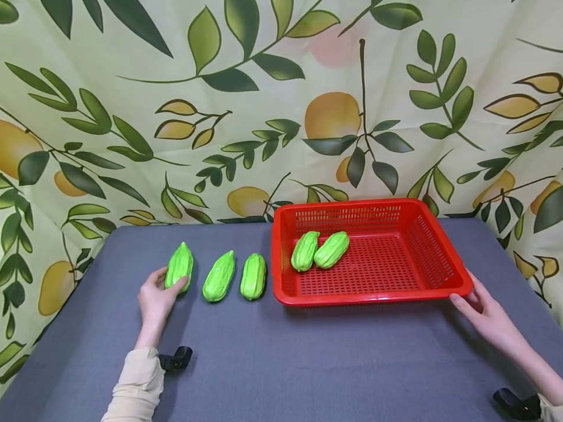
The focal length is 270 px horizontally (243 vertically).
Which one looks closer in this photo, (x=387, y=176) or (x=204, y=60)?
(x=204, y=60)

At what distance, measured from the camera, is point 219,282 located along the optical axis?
0.572 metres

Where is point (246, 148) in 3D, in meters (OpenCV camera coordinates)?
(-0.070, -0.142, 0.556)

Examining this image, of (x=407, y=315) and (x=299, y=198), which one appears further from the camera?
(x=299, y=198)

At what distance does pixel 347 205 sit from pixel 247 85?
0.386 m

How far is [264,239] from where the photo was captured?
71.5 cm

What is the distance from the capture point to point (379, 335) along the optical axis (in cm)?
50.4

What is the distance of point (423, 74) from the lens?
0.443 meters

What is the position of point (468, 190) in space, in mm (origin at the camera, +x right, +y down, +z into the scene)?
(430, -52, 610)

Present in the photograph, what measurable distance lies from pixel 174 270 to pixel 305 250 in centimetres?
28.1

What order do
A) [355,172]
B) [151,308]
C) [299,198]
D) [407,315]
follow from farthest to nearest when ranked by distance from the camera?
[299,198], [355,172], [407,315], [151,308]

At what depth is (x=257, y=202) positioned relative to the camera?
0.695m

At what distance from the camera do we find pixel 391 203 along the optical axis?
65.2 cm

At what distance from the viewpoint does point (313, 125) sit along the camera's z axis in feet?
1.648

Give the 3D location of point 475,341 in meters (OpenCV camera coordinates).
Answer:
(0.349, 0.260, 0.475)

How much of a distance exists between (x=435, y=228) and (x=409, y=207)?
8.8 cm

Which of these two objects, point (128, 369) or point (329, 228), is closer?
point (128, 369)

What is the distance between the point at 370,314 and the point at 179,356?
358 millimetres

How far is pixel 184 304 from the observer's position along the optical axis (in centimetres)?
58.9

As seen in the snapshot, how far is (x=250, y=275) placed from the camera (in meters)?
0.581

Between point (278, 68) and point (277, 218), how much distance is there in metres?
0.332

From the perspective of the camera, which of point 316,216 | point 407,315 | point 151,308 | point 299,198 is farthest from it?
point 316,216

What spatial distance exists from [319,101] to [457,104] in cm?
25.7
